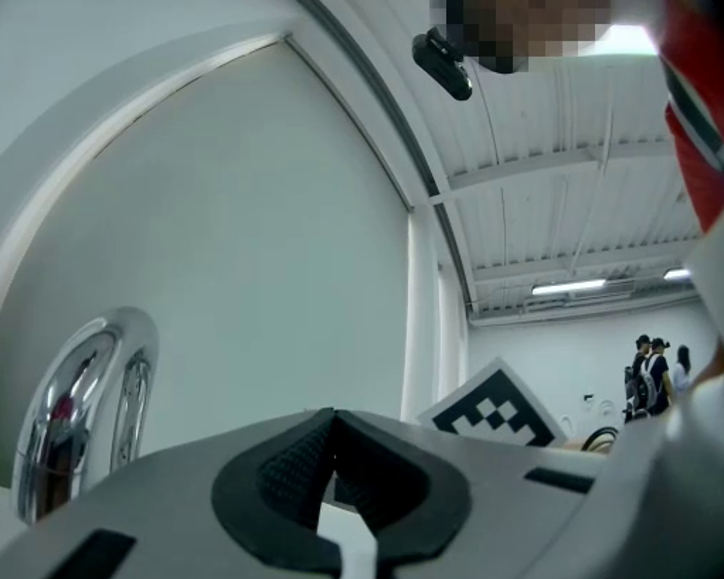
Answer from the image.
<question>Camera-to-surface at column 386, row 297 range in feet? Leave out the unit.</question>
<answer>3.7</answer>
<question>Camera-to-surface at column 448, row 357 range in feet? Leave out the unit.</question>
<answer>7.1</answer>
<question>Camera-to-surface at column 350, row 221 range in feet? Leave out the unit.</question>
<answer>3.1</answer>
